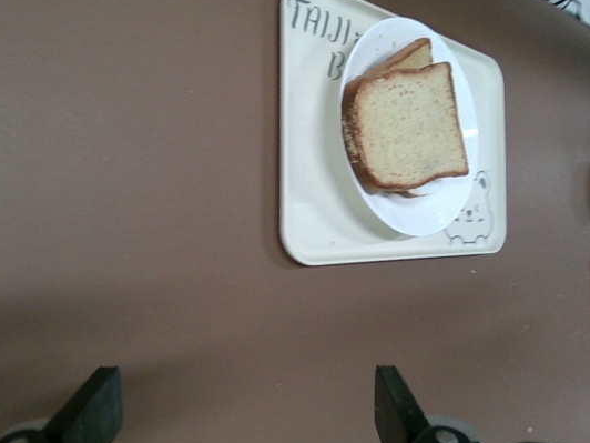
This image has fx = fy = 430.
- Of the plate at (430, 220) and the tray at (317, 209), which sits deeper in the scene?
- The plate
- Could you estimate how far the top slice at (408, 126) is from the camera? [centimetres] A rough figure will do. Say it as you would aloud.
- Forty centimetres
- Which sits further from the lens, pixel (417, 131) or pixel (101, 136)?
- Pixel (417, 131)
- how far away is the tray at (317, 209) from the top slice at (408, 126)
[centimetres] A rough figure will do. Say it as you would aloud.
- Eleven centimetres
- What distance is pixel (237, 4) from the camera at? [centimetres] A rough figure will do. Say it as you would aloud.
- Thirty-six centimetres
